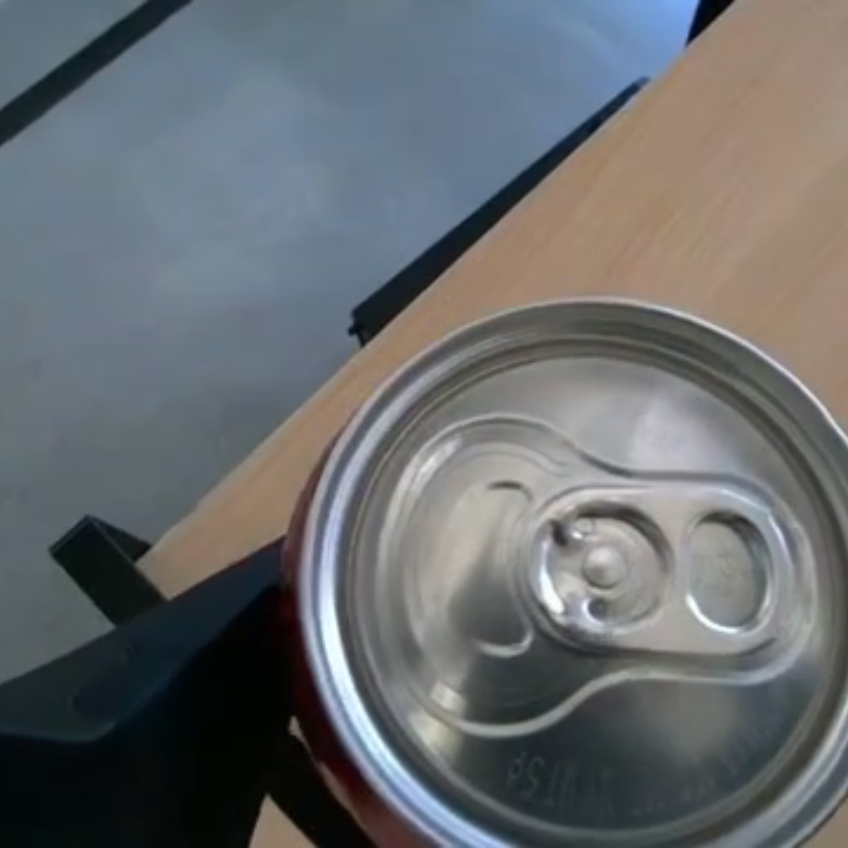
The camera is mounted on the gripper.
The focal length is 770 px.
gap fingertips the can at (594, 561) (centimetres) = 3.5
